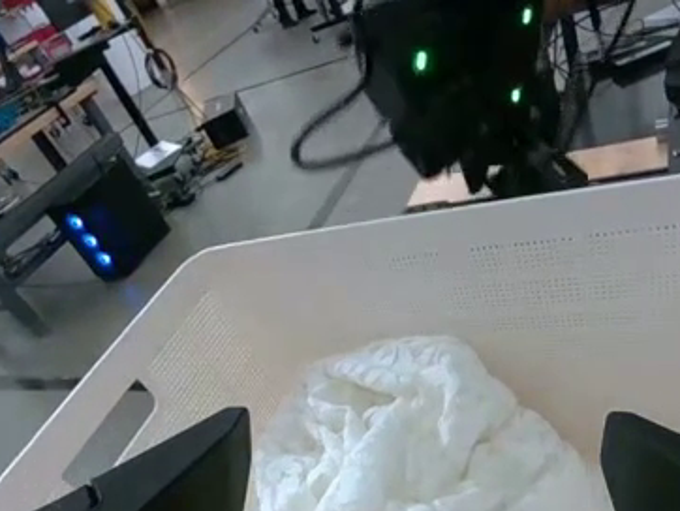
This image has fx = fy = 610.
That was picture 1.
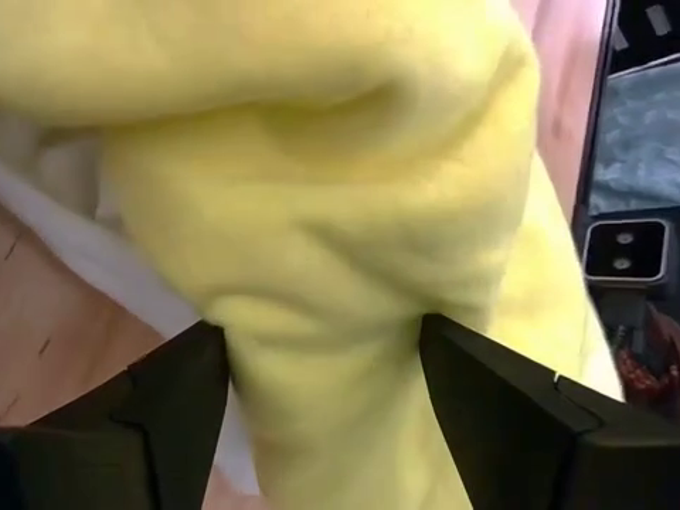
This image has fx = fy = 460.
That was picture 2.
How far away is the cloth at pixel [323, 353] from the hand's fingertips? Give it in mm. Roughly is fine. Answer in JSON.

{"value_mm": 8}

